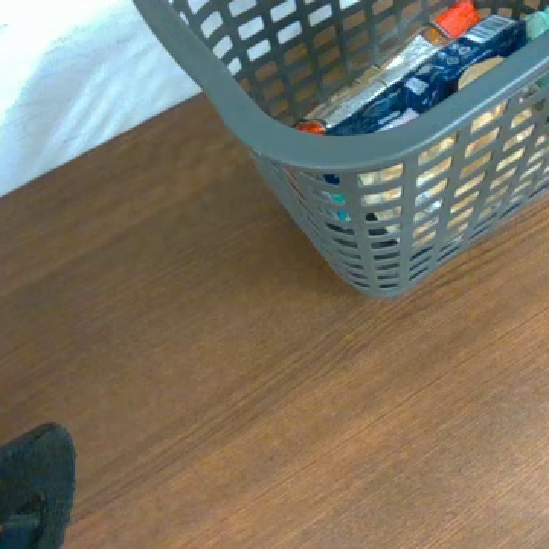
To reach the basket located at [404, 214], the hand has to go right.
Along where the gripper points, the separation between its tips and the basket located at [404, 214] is 8.9 inches.
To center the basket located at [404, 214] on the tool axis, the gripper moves 1.4 inches right and 1.2 inches down.
